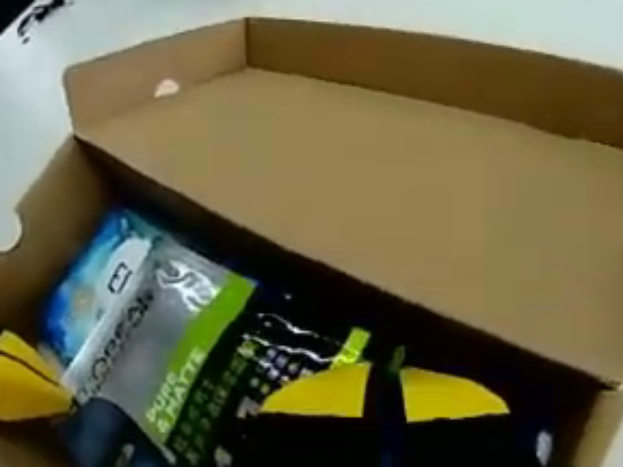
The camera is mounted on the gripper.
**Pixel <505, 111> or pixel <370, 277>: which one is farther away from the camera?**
Pixel <505, 111>.

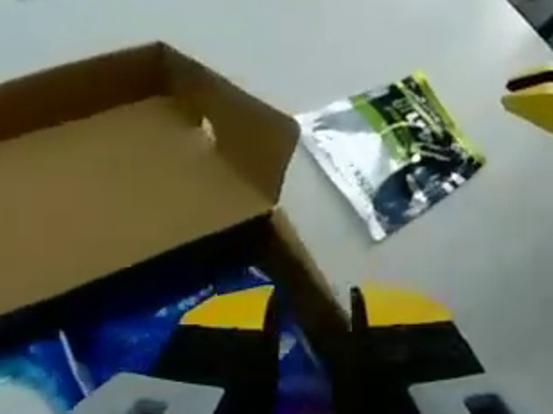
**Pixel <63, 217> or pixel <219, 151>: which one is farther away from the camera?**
Pixel <219, 151>.

